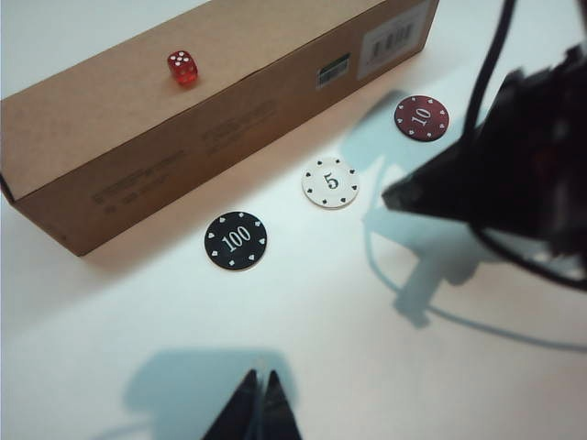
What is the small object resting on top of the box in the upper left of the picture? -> A red die
Where along the depth axis is the black chip seen at (237, 240), counting from the camera? -> 257 millimeters
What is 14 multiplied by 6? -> 14 multiplied by 6 is 84.
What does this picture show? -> A white surface holds a few numbered poker chips beside a long cardboard box with a die on top, with dark gripper parts at the edges of the view.
Tell me the distance from the viewpoint to the surface at (524, 127). -> 155 millimeters
